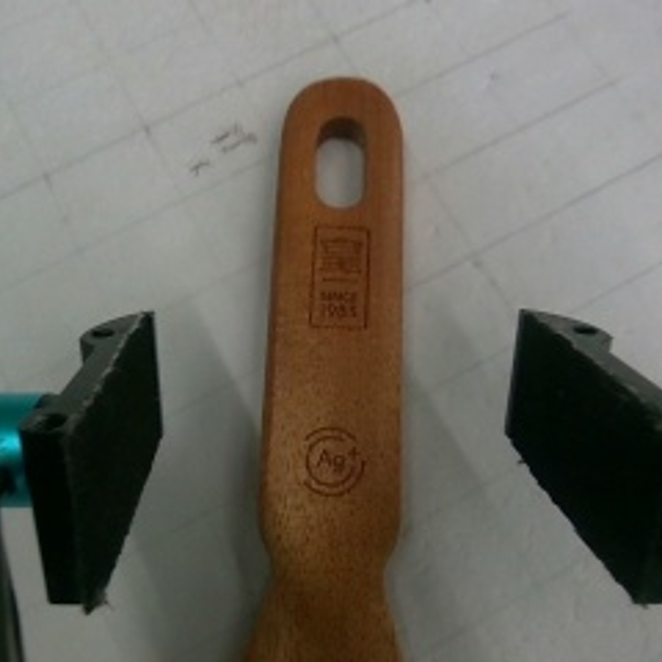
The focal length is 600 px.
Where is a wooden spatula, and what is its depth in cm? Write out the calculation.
Position in the image: (332, 401)
Edges: (266, 369), (401, 369)
Span in pixels = 401 - 266 = 135 px
True span: about 2.4 cm
Depth = focal length * true span / span in pixels = 600 * 2.4 / 135 = 10.7 cm
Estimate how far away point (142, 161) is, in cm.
12.8
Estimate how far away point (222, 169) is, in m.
0.127
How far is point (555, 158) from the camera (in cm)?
12.6
